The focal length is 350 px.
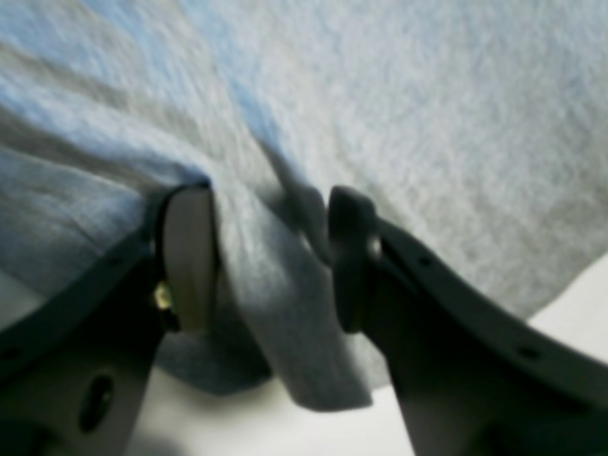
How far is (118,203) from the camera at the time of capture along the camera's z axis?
88 millimetres

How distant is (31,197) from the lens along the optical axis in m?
0.08

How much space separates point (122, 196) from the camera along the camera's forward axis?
0.09 m

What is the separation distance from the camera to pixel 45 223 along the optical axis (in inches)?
3.25

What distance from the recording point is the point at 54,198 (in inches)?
3.25

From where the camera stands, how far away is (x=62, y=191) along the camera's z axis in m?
0.08

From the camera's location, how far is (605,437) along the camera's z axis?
0.142ft

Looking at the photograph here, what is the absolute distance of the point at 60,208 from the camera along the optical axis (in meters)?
0.08
